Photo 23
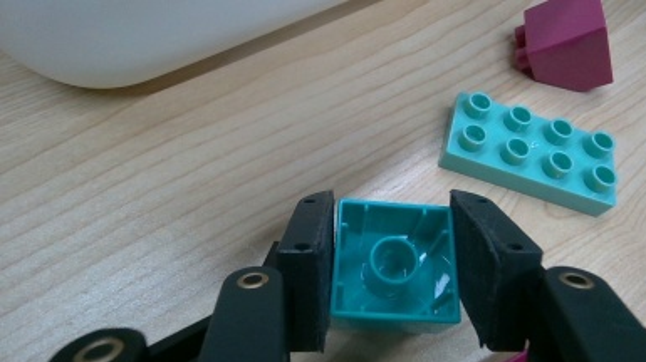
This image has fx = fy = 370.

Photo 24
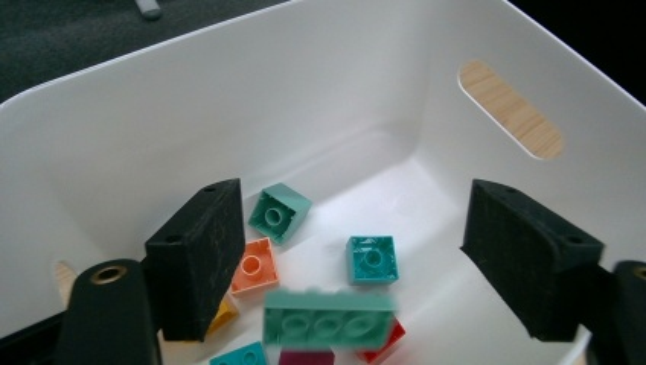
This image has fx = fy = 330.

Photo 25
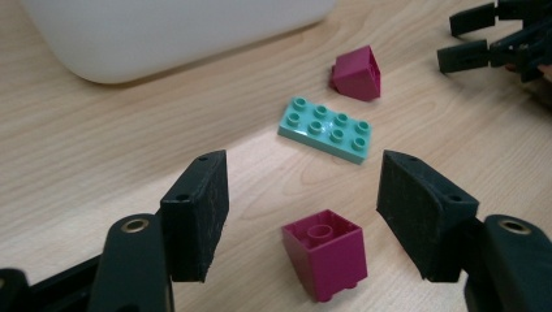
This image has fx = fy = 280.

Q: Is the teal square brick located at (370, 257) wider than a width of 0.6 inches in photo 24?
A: yep
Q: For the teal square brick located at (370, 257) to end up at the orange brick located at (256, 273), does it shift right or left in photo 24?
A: left
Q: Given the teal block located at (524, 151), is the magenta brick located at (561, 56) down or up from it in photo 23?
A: up
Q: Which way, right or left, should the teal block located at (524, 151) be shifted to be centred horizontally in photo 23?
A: left
